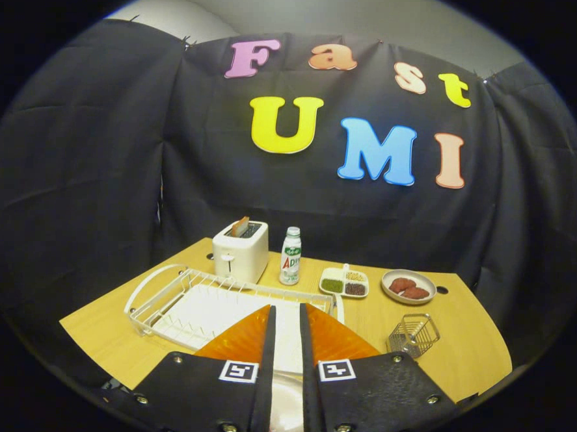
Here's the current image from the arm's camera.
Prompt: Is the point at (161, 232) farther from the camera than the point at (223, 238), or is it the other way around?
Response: point at (161, 232)

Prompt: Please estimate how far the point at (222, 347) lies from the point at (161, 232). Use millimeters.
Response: 1061

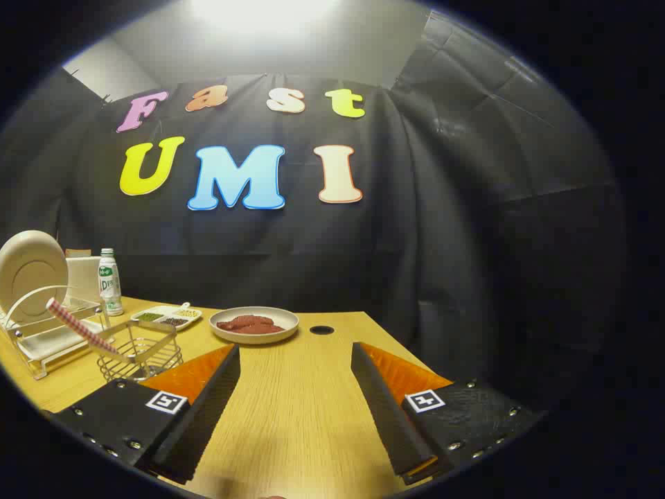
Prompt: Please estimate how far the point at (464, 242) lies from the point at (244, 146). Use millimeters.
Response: 856

